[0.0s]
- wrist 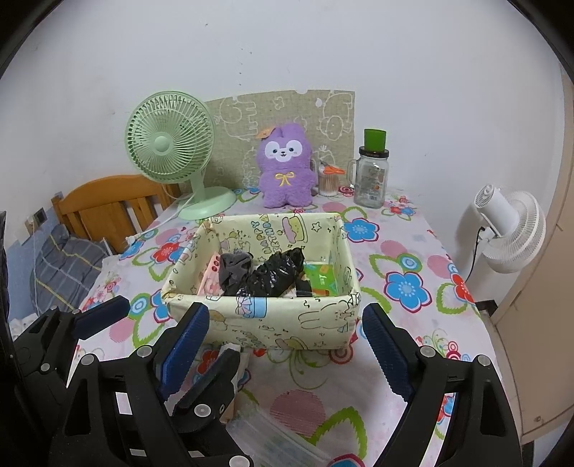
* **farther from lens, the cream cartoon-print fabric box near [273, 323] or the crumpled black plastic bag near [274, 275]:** the crumpled black plastic bag
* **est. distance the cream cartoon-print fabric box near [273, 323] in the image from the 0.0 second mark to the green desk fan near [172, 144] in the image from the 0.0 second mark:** 39.4 cm
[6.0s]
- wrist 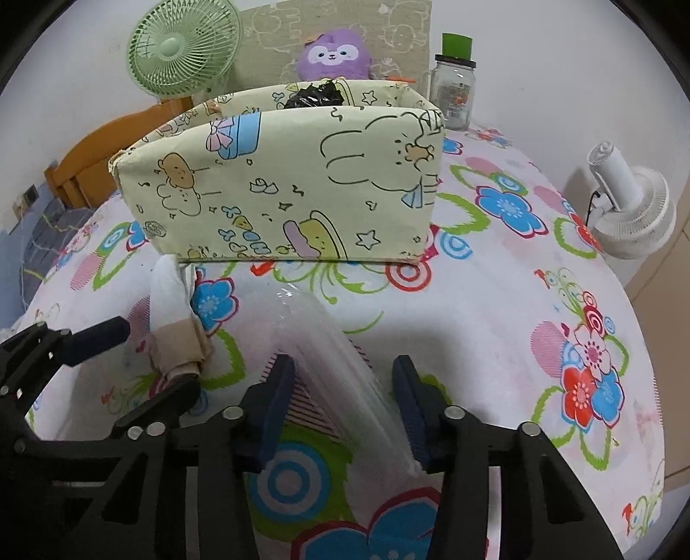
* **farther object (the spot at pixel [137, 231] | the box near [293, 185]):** the spot at pixel [137, 231]
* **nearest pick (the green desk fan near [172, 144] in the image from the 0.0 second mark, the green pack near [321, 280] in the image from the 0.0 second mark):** the green pack
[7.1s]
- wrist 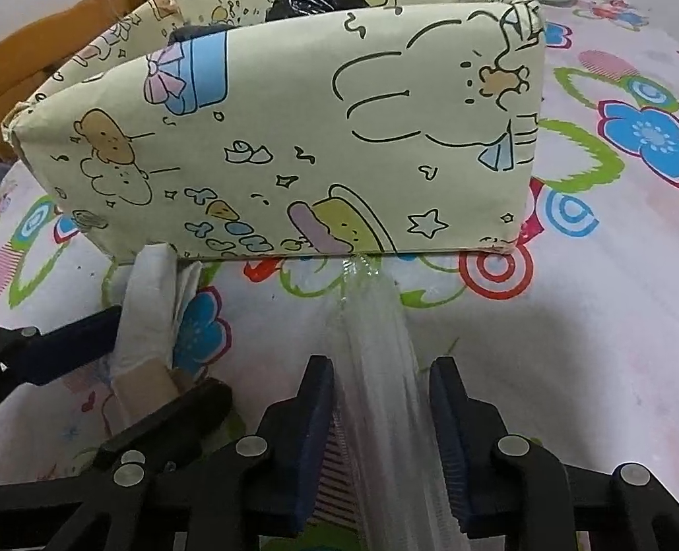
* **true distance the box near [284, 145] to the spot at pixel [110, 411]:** 12.9 cm
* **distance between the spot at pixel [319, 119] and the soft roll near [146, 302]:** 10.0 cm
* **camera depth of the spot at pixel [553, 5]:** 32.2 cm
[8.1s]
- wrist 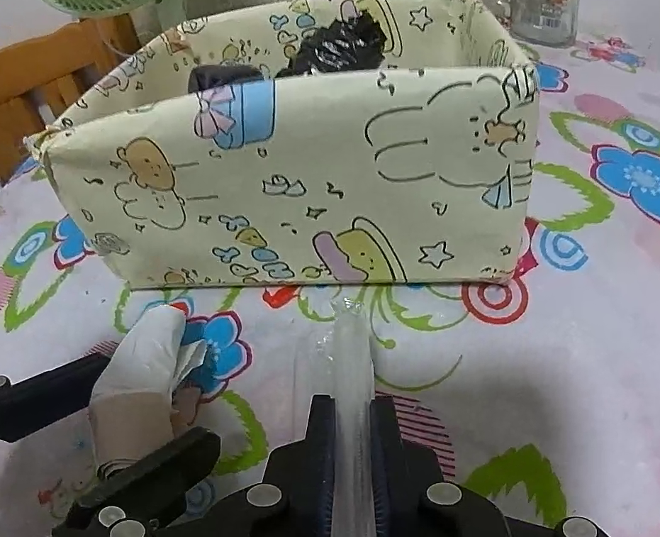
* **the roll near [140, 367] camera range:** 14.3 cm
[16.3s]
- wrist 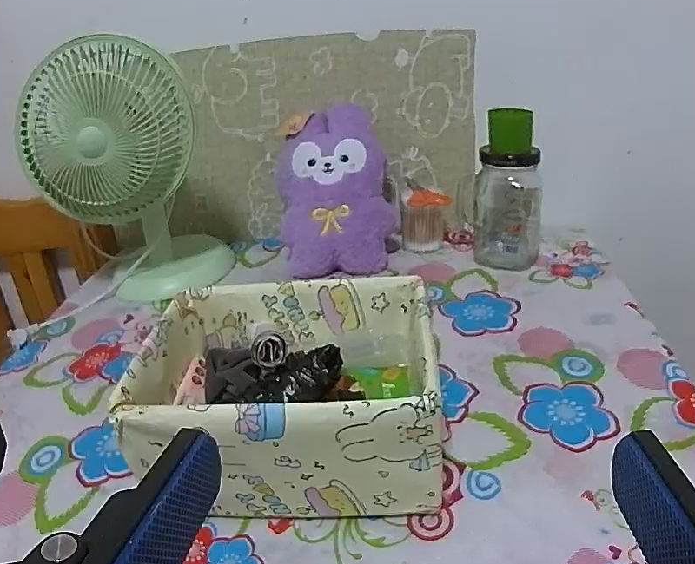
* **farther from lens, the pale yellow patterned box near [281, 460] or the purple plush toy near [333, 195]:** the purple plush toy
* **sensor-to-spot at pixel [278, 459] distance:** 29.0 cm
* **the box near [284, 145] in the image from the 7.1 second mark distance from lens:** 11.4 cm
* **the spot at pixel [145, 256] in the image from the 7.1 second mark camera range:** 16.1 cm
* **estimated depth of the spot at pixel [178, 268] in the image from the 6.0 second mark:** 16.2 cm
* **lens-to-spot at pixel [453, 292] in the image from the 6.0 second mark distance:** 15.4 cm
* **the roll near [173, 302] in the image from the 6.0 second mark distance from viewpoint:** 13.8 cm
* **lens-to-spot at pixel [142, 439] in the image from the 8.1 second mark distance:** 12.1 cm
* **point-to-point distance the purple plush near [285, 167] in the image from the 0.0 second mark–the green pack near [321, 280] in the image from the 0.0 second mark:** 33.0 cm
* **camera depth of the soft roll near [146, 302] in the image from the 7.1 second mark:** 15.0 cm
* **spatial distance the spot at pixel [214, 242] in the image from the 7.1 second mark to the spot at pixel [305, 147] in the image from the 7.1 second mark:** 6.7 cm
